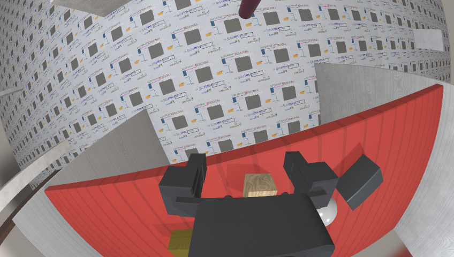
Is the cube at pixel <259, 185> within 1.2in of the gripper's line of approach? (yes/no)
No.
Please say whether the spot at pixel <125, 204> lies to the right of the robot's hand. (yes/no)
No.
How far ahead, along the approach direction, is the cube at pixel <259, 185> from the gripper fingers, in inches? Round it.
1in or so.
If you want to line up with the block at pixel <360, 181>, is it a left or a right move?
That's right.
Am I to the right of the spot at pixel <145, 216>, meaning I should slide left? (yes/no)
Yes.
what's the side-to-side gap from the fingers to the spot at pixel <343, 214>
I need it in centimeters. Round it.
For the spot at pixel <343, 214>: 24cm right.
